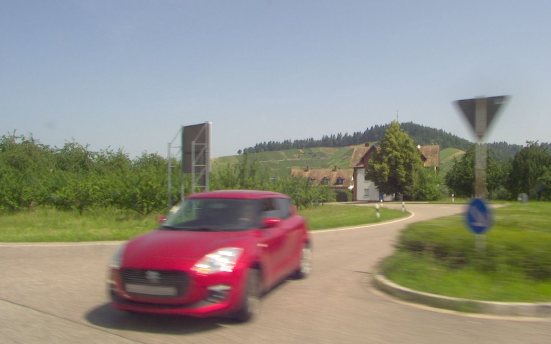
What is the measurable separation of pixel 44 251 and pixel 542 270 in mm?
10990

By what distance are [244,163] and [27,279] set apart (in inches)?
829

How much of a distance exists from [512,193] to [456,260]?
8068 centimetres

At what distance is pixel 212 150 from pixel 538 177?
57235 millimetres

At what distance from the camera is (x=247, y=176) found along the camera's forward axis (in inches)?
1094

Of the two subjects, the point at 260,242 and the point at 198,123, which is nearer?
the point at 260,242

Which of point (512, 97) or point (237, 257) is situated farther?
point (512, 97)

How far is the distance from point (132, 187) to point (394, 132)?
176ft

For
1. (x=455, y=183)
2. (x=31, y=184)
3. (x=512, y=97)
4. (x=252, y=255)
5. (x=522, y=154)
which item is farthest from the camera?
(x=455, y=183)

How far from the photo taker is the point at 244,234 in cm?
505

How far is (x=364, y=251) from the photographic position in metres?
10.2

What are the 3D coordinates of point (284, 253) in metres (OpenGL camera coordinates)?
(0.14, -1.16, -6.16)

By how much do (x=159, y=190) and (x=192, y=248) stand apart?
23584 mm

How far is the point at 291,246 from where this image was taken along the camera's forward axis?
6.39 m

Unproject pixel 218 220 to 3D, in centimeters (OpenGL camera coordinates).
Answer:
(-89, -75, -672)

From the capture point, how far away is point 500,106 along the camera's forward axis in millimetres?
6462

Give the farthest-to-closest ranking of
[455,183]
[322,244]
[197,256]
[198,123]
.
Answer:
[455,183]
[198,123]
[322,244]
[197,256]

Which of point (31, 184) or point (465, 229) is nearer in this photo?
point (465, 229)

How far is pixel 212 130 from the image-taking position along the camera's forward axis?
15.7 m

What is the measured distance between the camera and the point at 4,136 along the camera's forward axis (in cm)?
6300

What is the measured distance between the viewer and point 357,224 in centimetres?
2061

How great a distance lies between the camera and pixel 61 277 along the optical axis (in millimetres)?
7506

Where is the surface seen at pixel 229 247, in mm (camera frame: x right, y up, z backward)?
(-511, -810, -4723)
